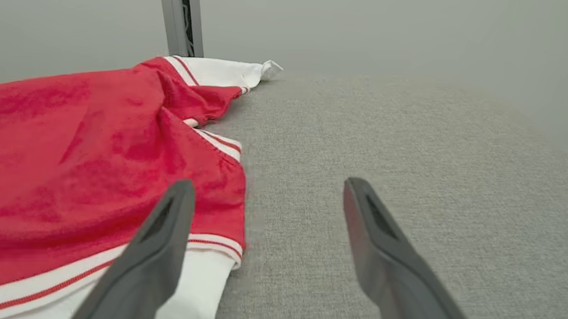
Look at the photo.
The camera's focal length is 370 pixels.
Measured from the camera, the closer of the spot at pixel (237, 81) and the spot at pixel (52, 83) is the spot at pixel (52, 83).
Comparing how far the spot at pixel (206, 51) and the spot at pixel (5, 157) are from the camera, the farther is the spot at pixel (206, 51).
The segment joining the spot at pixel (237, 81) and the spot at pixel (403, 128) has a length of 16.4 cm.
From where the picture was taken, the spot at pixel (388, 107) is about 38.2 cm away.
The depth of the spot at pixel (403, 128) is 34.5 cm.
